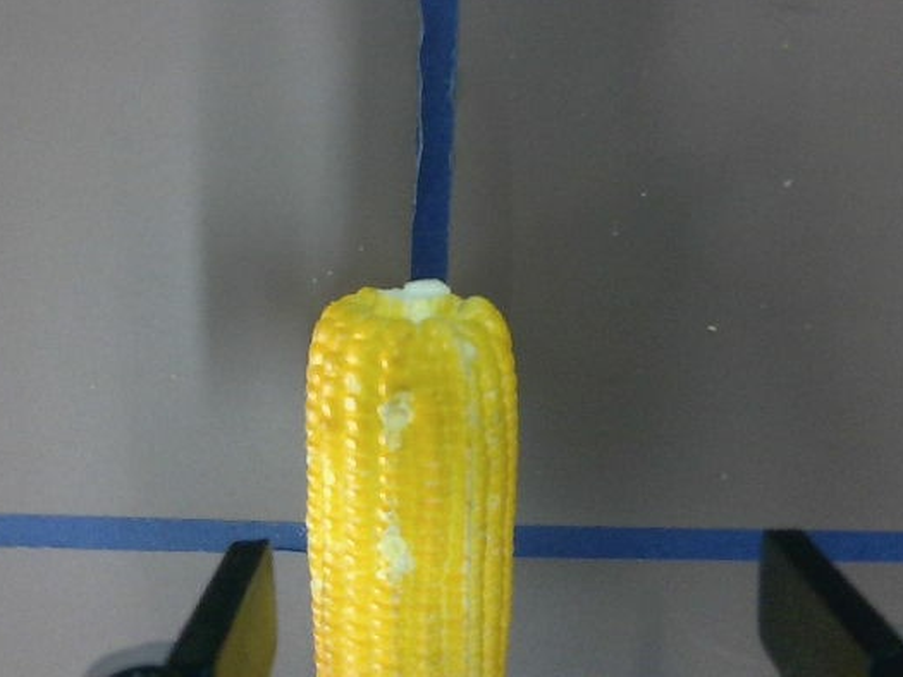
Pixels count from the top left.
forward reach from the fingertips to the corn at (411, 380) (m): 0.014
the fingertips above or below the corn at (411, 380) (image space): below
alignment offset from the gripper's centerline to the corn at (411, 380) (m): left 0.020, then up 0.032
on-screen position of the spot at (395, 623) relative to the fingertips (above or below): below
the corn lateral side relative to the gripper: left
